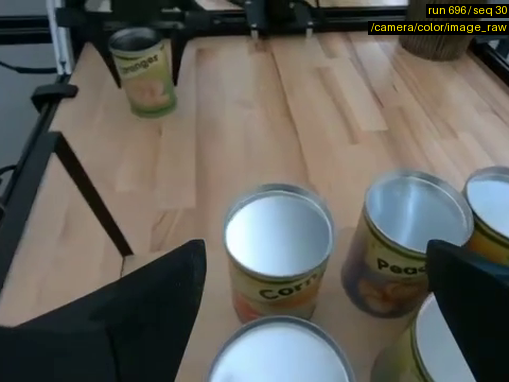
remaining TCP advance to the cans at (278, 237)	8.6 cm
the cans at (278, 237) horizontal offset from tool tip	1.7 cm to the left
